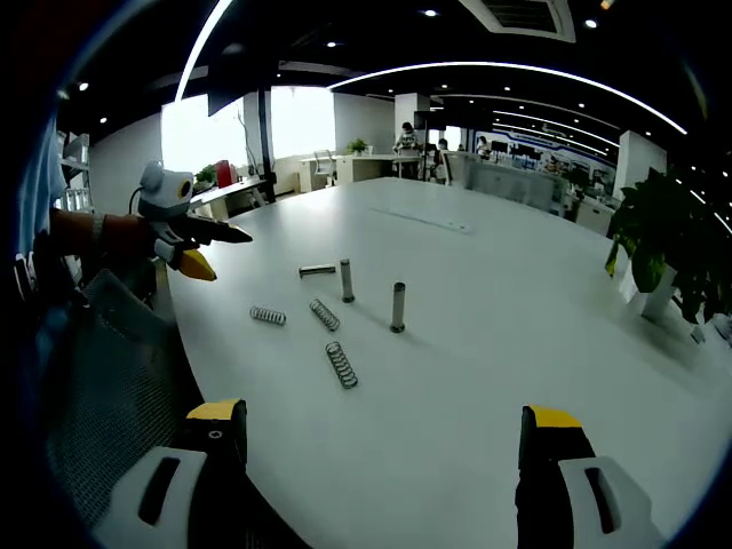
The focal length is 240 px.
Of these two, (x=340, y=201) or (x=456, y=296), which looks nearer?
(x=456, y=296)

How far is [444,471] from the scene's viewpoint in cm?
13.8

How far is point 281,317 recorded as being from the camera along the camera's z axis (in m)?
0.28

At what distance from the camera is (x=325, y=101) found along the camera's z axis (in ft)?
11.58

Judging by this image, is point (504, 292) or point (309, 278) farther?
point (309, 278)

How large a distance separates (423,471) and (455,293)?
242mm

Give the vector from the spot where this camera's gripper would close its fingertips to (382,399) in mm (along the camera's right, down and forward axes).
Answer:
(1, 33, 71)

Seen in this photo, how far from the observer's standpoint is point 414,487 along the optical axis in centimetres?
13.0

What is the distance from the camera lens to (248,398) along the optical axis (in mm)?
190

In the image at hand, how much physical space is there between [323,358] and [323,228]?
399 millimetres

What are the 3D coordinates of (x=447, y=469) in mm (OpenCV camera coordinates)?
(53, 133, 140)

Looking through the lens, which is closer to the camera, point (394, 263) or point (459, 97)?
point (394, 263)

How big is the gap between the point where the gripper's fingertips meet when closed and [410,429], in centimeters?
7.2

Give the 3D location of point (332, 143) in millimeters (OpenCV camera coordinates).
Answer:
(-873, -2919, 4112)

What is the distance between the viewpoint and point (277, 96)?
2.97m

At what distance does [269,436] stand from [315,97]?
5065mm

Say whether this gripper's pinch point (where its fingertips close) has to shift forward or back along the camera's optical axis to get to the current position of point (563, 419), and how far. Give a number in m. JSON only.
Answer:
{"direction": "back", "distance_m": 0.054}

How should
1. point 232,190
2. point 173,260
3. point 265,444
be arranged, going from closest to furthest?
point 265,444, point 173,260, point 232,190

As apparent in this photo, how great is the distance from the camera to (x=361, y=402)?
196mm

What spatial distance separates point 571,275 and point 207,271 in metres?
0.60

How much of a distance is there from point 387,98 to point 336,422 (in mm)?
5980

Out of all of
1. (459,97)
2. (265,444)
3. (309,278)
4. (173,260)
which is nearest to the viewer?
(265,444)

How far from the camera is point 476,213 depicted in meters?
0.69

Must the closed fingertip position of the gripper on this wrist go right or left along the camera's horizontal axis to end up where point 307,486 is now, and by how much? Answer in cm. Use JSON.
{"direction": "left", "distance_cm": 5.4}

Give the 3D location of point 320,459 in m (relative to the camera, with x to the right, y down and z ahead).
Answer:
(-0.042, 0.128, 0.149)

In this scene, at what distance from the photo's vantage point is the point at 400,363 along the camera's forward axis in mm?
231

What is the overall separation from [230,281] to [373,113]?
5.41 metres
